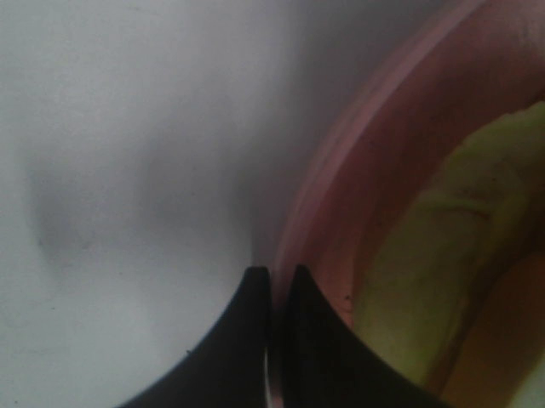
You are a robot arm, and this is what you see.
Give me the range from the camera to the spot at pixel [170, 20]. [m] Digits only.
0.106

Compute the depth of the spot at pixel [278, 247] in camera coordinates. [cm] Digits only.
13.1

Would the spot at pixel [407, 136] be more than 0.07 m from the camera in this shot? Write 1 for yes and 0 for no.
1

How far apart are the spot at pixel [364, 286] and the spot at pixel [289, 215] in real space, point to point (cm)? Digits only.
3.0

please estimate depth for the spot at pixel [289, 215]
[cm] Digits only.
12.8

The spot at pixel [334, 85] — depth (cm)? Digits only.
11.8

